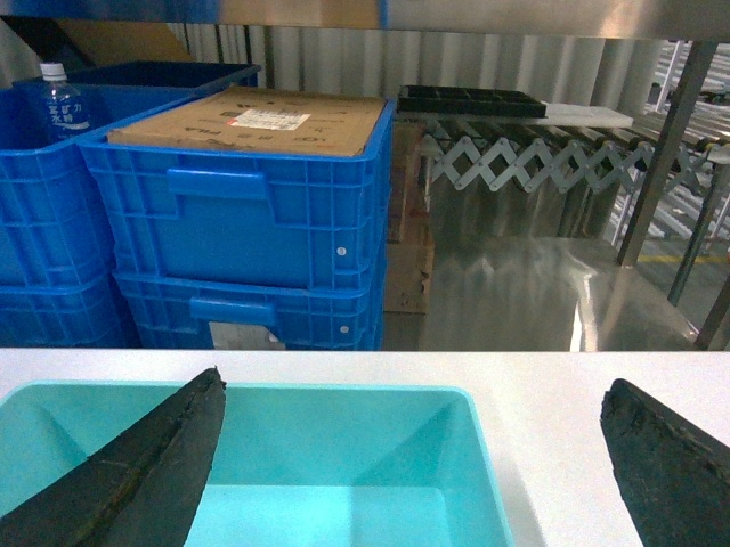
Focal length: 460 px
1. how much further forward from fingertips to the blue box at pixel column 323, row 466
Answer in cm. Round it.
approx. 16 cm
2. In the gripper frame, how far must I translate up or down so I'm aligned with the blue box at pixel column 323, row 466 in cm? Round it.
down by 23 cm
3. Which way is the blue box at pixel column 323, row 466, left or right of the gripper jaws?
left
